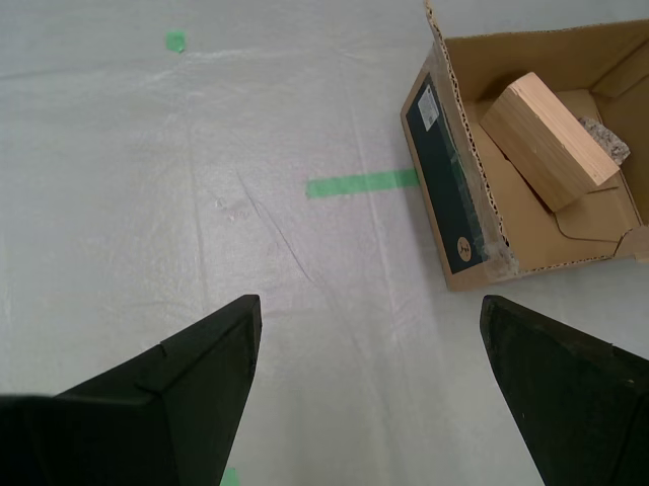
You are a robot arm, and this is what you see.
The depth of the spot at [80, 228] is 36 cm.
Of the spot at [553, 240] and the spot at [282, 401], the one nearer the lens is the spot at [282, 401].
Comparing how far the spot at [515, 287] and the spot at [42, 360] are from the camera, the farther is the spot at [515, 287].
